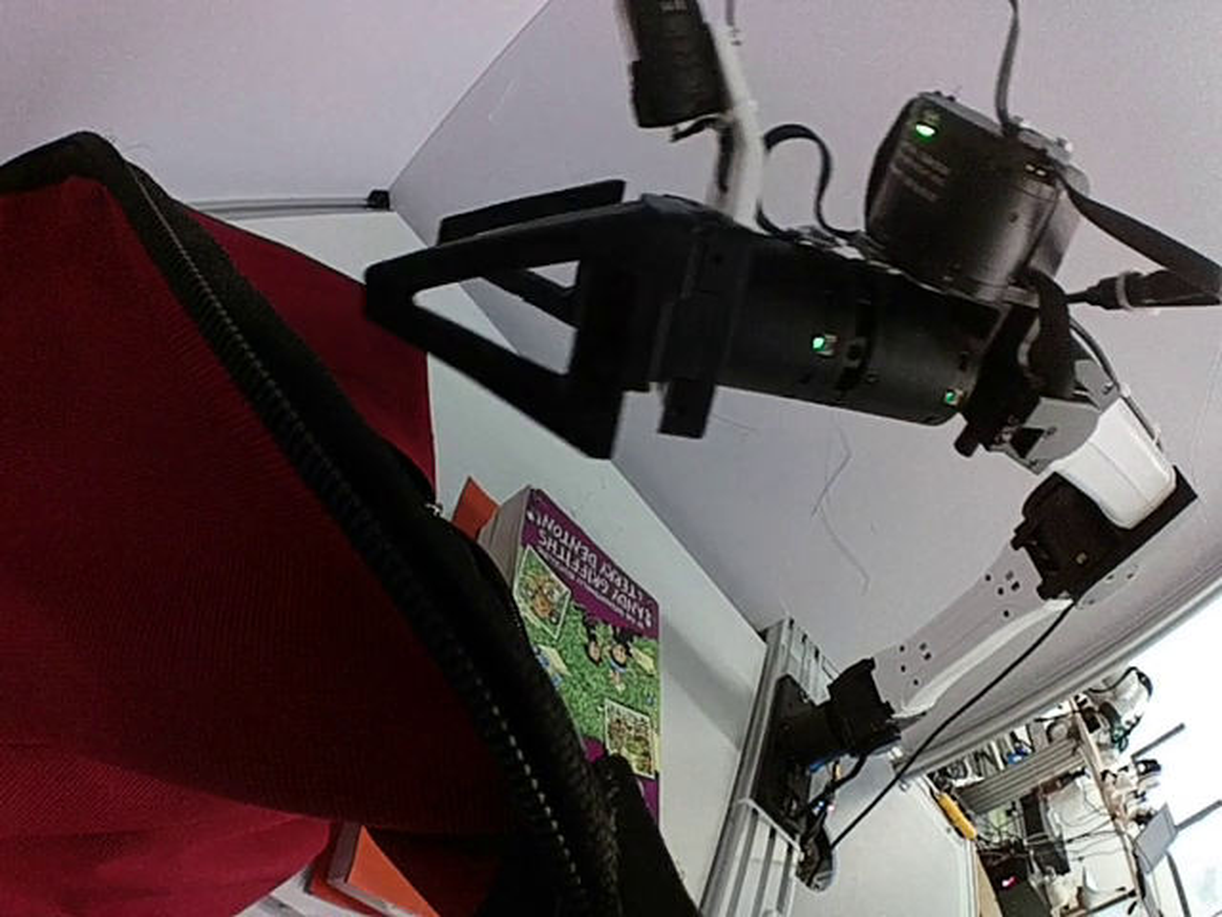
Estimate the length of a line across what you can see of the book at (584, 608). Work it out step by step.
Physical size ≈ 16.3 cm
Edges: (523, 492), (658, 747)
Size in pixels = √((658 − 523)² + (747 − 492)²) = 289 px
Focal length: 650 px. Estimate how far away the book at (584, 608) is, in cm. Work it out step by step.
Depth = focal length × physical size ÷ size in pixels = 650 × 16.3 ÷ 289 = 36.7 cm
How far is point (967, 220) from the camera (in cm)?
17.9
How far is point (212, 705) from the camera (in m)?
0.09
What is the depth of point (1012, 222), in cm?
17.3
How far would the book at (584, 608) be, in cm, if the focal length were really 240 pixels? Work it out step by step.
Depth = focal length × physical size ÷ size in pixels = 240 × 16.3 ÷ 289 = 13.5 cm
